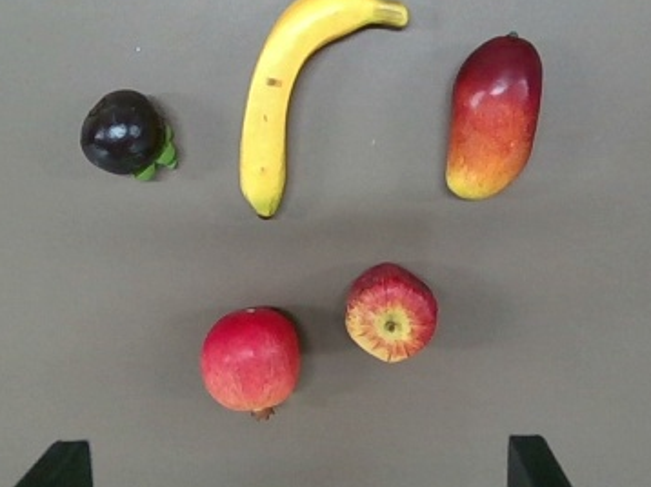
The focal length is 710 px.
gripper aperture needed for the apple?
I'd estimate 2.8 in.
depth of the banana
It's 20.2 in away.
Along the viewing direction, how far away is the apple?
The depth is 20.3 in.
